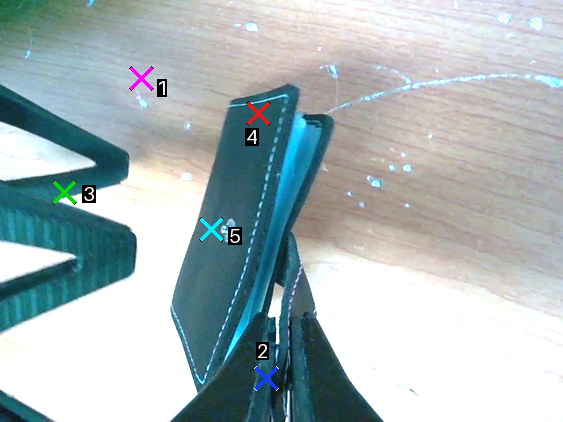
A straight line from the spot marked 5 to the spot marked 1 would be 107 millimeters long.
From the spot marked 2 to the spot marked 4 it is 90 millimeters.
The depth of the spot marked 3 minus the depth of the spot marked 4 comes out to 40 millimeters.
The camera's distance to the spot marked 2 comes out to 60 millimeters.
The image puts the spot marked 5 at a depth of 143 millimeters.
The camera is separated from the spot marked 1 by 192 millimeters.
